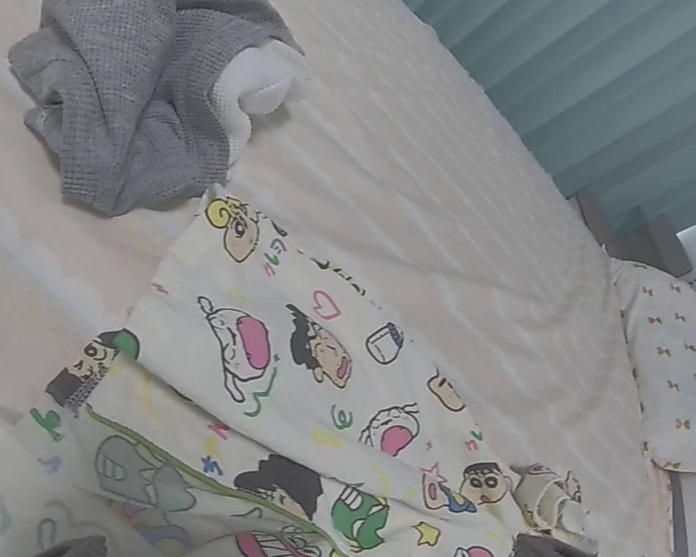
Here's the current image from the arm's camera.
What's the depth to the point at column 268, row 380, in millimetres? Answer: 206 millimetres
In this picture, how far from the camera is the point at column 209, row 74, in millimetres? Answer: 228 millimetres
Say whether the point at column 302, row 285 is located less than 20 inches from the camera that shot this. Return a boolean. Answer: True
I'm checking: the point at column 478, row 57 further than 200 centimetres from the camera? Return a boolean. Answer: False
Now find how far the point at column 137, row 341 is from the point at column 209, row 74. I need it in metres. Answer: 0.158 metres
